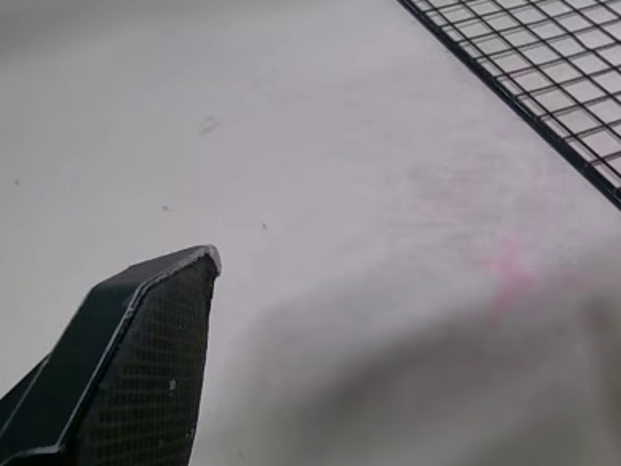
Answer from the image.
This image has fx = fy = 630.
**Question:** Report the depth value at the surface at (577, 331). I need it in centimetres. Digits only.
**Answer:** 14.0

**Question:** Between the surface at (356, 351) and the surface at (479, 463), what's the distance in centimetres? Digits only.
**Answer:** 3.6

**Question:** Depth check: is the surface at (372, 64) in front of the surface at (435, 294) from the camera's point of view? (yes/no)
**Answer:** No.

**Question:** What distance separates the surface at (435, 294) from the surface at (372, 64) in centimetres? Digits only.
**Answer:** 10.3

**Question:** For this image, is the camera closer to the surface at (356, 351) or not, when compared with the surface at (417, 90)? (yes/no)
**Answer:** Yes.

